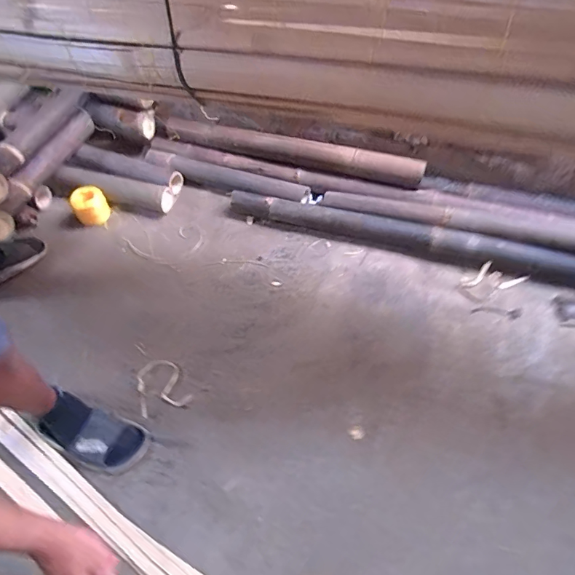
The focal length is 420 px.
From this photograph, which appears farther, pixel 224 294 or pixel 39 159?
pixel 39 159

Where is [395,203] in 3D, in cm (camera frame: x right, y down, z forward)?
(31.2, -24.3, 121.1)

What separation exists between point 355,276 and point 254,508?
0.627 metres

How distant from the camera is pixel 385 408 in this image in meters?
0.939

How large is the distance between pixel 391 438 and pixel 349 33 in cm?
79.1

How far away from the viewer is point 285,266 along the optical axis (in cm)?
120.6

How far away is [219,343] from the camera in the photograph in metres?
1.058

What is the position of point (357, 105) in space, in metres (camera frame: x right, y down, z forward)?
(0.119, -0.313, 0.722)

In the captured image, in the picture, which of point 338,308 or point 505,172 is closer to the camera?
point 338,308

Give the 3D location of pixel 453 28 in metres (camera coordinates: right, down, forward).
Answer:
(0.267, -0.416, 0.676)

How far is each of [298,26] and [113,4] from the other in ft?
1.172

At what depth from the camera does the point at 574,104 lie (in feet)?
2.002

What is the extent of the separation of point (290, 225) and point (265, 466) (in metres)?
0.691

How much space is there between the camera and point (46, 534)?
19.98 inches

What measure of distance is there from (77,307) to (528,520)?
3.705 feet

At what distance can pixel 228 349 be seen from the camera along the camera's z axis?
104.5 cm

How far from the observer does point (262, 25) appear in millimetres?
745

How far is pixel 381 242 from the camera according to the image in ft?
3.917

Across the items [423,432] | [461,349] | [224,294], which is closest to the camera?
[423,432]

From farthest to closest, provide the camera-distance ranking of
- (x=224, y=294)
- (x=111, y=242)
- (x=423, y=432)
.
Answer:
(x=111, y=242)
(x=224, y=294)
(x=423, y=432)

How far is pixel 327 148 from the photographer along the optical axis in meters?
1.274

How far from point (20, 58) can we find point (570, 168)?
4.389 feet
